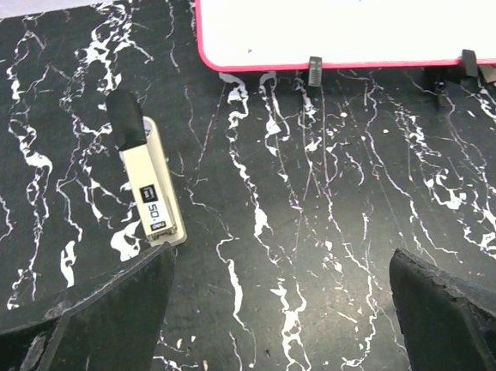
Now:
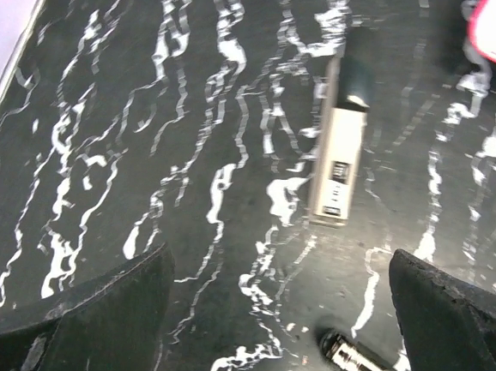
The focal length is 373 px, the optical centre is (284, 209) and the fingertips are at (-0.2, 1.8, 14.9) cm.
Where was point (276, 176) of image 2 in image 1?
[114, 230]
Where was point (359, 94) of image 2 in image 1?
[133, 133]
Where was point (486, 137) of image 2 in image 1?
[266, 123]
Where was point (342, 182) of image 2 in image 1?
[155, 200]
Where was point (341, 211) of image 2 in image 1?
[166, 221]
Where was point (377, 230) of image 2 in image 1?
[215, 228]
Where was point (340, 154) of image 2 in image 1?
[141, 181]
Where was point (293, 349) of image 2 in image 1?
[191, 361]
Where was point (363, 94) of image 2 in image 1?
[136, 131]
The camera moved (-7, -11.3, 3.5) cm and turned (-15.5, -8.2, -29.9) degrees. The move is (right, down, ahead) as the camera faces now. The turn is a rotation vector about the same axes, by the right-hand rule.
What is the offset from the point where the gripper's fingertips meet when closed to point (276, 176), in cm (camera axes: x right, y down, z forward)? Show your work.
Same point in image 1: (114, 230)
Lens distortion: small
With the camera's turn undone = (114, 230) rotated by (15.5, 8.2, 29.9) degrees = (204, 59)
Shift in y = 59 − 176 = -117 px
Pixels from centre = 59 − 209 = -150 px
Depth = (focal length × move down − pixels from centre × move ahead) / shift = (373 × (-11.3) − (-150) × 3.5) / (-117) = (-4214.9 − (-525)) / (-117) = -3689.9 / (-117) = 31.5 cm
Right of the camera = (x − centre x) × depth / focal length = (276 − 284) × 31.5 / 373 = -0.7 cm
Down from the camera = (y − centre y) × depth / focal length = (176 − 209) × 31.5 / 373 = -2.8 cm
From the fingertips = (right, down, depth) − fingertips = (-0.7, -2.8, 31.5) − (-0.2, 1.8, 14.9) = (-0.5, -4.6, 16.6) cm
Between the fingers? no
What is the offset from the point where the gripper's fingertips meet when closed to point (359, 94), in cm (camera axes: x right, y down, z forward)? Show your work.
Same point in image 1: (133, 133)
Lens distortion: small
With the camera's turn undone = (133, 133) rotated by (15.5, 8.2, 29.9) degrees = (265, -31)
Shift in y = -31 − 94 = -125 px
Pixels from centre = -31 − 209 = -240 px
Depth = (focal length × move down − pixels from centre × move ahead) / shift = (373 × (-11.3) − (-240) × 3.5) / (-125) = (-4214.9 − (-840)) / (-125) = -3374.9 / (-125) = 27.0 cm
Right of the camera = (x − centre x) × depth / focal length = (359 − 284) × 27.0 / 373 = 5.4 cm
Down from the camera = (y − centre y) × depth / focal length = (94 − 209) × 27.0 / 373 = -8.3 cm
From the fingertips = (right, down, depth) − fingertips = (5.4, -8.3, 27.0) − (-0.2, 1.8, 14.9) = (5.6, -10.1, 12.1) cm
Between the fingers? no
